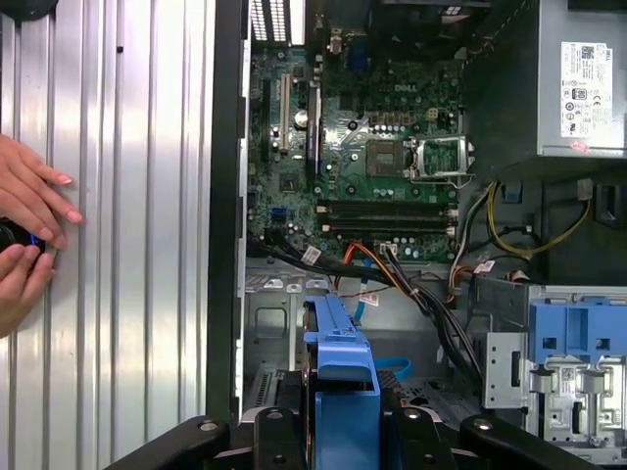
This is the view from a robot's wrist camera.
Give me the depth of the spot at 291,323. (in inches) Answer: 18.3
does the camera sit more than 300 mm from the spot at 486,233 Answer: yes
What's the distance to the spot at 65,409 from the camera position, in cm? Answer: 45.6
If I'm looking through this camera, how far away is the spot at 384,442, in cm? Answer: 12.6
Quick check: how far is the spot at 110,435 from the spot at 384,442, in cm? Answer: 45.5
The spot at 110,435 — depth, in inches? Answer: 18.0
